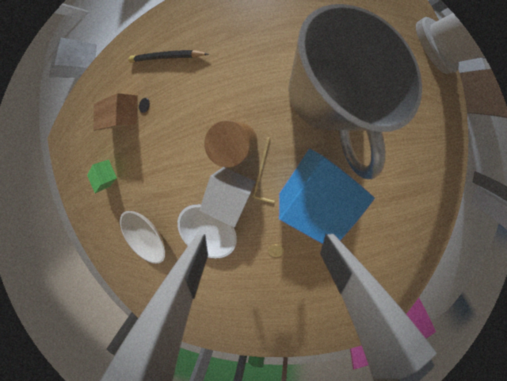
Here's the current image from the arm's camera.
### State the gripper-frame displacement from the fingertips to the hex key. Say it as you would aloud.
Zero centimetres to the left / three centimetres up / nine centimetres forward

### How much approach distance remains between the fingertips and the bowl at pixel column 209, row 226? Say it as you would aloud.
Ten centimetres

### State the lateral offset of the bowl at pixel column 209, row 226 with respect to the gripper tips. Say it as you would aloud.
Six centimetres to the left

